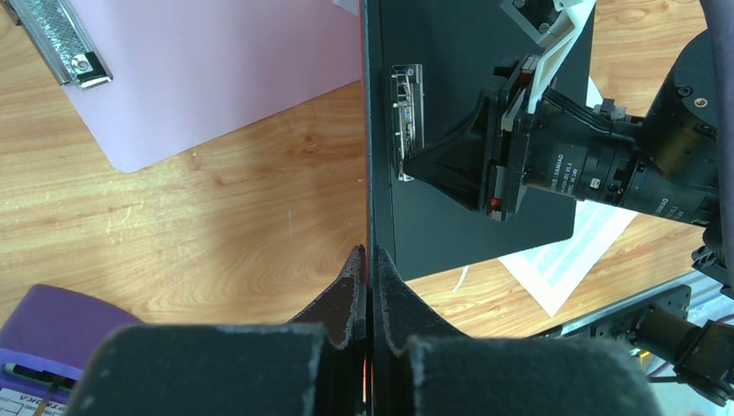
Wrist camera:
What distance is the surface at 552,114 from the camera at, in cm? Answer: It's about 22.6 cm away.
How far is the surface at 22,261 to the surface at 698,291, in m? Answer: They're about 0.832 m apart.
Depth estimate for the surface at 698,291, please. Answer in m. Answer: Approximately 0.587 m.
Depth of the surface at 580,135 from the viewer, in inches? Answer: I'd estimate 8.6 in.
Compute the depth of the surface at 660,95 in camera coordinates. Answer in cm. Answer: The depth is 17.1 cm.
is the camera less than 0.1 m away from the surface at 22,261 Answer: no
